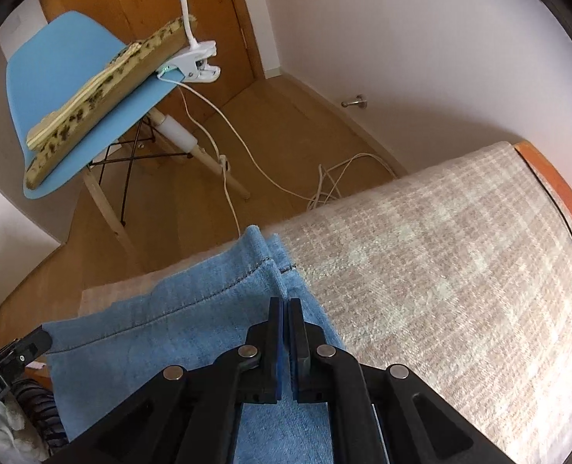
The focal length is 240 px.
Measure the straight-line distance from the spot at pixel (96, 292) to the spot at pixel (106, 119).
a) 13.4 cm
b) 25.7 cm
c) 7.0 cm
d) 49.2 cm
b)
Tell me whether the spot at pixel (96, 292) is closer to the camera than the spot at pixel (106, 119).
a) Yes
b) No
a)
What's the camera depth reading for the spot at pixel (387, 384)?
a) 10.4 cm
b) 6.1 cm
b)
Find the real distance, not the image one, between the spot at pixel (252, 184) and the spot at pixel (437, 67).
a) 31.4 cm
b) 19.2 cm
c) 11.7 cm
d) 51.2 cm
d)
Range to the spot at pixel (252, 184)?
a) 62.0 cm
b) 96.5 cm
a)
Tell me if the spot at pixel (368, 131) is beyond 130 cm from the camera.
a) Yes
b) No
b)
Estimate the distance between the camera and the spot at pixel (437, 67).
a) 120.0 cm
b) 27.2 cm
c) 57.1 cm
b)
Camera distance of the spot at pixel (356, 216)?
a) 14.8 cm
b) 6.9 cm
a)
